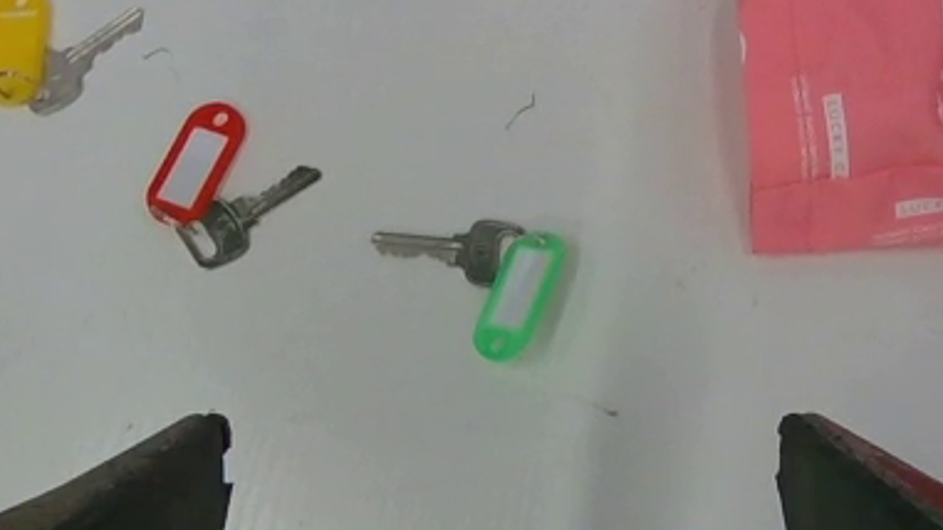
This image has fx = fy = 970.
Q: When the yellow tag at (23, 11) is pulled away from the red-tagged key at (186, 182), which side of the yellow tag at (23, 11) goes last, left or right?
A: right
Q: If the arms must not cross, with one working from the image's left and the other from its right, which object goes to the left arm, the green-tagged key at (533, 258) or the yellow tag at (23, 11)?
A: the yellow tag
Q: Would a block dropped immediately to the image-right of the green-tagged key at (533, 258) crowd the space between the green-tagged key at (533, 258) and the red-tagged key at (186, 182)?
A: no
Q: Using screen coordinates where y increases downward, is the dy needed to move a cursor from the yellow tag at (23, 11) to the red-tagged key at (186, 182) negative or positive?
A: positive
